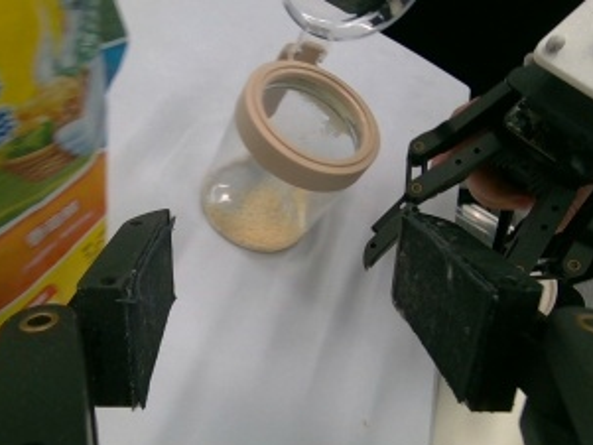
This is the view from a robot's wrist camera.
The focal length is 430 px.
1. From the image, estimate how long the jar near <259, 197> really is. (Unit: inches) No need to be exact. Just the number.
5
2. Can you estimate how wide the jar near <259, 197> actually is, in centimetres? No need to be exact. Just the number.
7
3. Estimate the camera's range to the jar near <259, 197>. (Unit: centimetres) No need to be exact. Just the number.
25
